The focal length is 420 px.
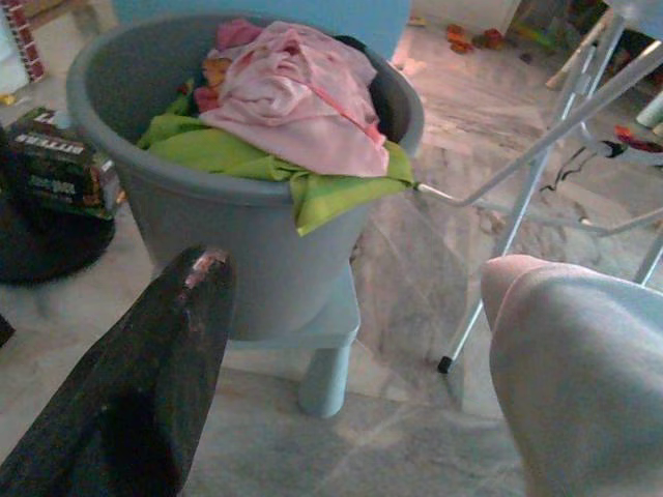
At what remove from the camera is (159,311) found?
0.067 m

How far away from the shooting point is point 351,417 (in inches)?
31.29

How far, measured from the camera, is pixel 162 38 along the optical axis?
1.497 ft

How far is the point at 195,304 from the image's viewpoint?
7.3 cm

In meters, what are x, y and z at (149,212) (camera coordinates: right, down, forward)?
(-0.149, -0.028, 0.341)

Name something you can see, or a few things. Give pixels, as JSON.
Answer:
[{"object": "white cloth", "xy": [581, 373]}]

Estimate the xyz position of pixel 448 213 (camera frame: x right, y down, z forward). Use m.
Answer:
(0.333, -0.098, 1.219)

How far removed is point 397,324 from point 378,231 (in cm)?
27.9

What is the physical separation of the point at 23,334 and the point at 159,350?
3.030ft

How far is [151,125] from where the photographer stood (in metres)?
0.379

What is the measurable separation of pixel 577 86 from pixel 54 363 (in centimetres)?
106.6

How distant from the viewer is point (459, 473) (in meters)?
0.765

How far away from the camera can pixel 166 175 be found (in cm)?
27.7

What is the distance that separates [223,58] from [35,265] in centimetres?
65.2

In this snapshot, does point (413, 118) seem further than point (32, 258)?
No

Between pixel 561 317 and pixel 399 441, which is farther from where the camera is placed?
pixel 399 441

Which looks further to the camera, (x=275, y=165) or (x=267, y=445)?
(x=267, y=445)

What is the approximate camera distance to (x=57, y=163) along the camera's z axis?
2.861 ft
